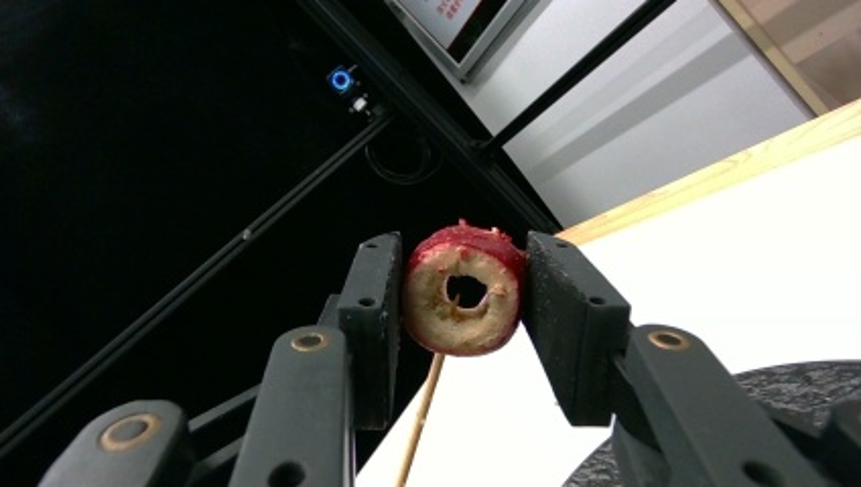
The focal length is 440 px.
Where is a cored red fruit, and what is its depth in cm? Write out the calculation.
Pixel: (464, 250)
Edges: (454, 354), (472, 228)
Apparent size = √((472 - 454)² + (354 - 228)²) = 127 px
Actual size ≈ 2.6 cm
Depth = focal length × actual size / apparent size = 440 × 2.6 / 127 = 9.0 cm
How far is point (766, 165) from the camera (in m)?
0.337
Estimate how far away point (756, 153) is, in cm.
36.9
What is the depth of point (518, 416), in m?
0.322
